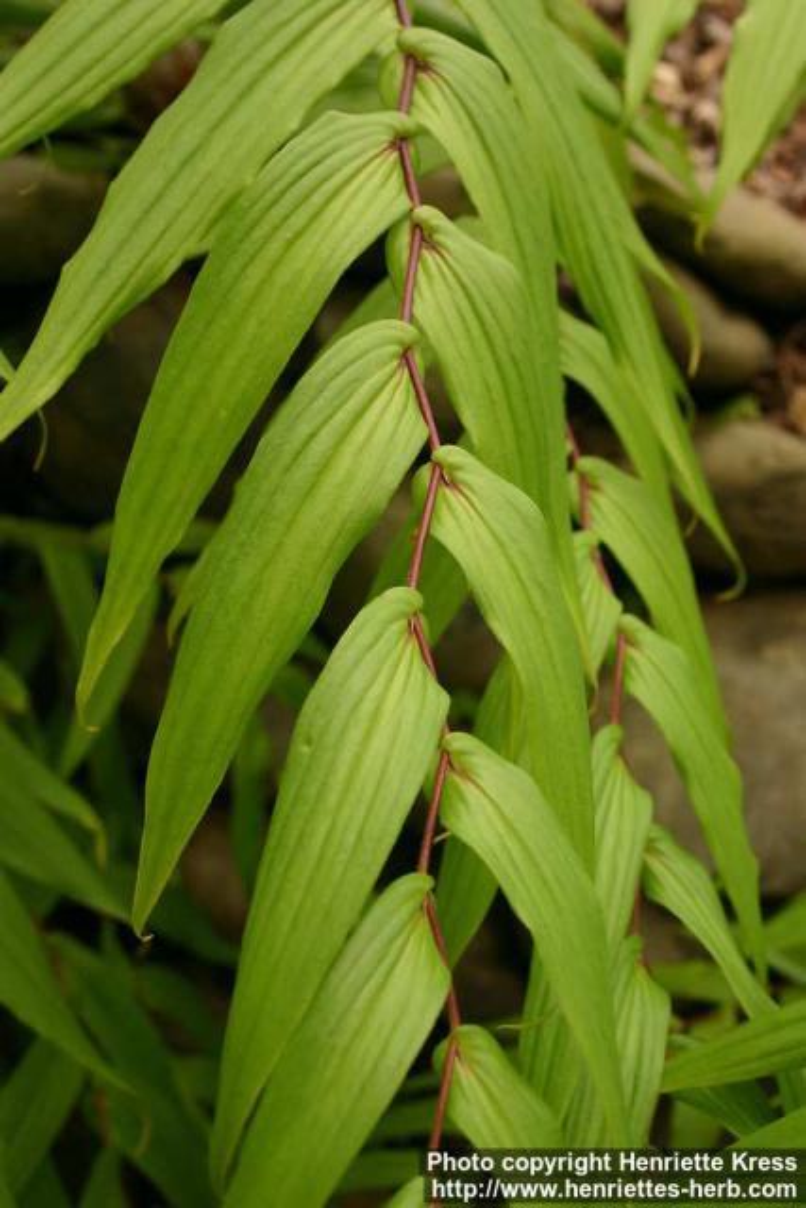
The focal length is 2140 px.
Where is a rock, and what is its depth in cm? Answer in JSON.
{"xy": [718, 335], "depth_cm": 82.7}
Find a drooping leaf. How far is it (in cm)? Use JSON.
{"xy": [276, 572], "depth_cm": 42.1}
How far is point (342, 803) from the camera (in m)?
0.411
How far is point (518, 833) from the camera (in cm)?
42.0
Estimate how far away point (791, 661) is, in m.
0.839
